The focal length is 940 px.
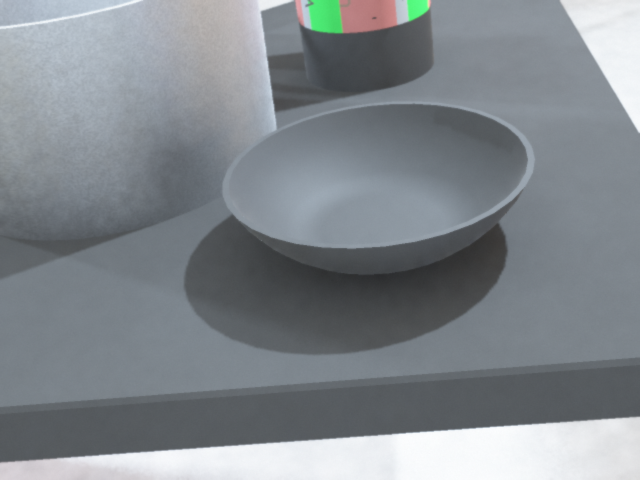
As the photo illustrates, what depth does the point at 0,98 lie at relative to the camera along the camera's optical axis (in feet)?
1.464

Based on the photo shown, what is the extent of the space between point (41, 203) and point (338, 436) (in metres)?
0.205

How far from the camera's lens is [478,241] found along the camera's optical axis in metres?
0.435

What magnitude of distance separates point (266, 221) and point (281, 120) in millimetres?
154

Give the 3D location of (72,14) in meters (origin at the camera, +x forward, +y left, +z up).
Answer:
(0.615, 0.163, 0.148)

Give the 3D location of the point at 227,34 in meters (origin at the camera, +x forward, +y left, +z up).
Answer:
(0.480, 0.047, 0.105)

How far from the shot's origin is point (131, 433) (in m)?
0.379

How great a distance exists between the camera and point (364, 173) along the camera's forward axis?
1.601 feet

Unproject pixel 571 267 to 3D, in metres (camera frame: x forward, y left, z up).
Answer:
(0.408, -0.109, -0.012)

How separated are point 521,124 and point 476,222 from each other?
0.570ft

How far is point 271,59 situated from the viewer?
0.680 metres

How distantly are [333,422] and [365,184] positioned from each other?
0.502 ft

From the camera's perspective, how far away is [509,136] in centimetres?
44.7

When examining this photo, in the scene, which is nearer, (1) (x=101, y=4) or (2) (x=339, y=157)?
(2) (x=339, y=157)

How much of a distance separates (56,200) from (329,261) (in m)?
0.165

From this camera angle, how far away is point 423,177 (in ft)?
1.572

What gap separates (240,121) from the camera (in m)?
0.504

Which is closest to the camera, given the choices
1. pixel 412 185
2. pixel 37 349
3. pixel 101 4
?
pixel 37 349

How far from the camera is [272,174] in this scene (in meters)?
0.471

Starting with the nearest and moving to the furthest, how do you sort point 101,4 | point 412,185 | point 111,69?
1. point 111,69
2. point 412,185
3. point 101,4

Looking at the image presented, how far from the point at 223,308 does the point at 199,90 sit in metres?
0.122

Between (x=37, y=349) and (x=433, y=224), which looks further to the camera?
(x=433, y=224)
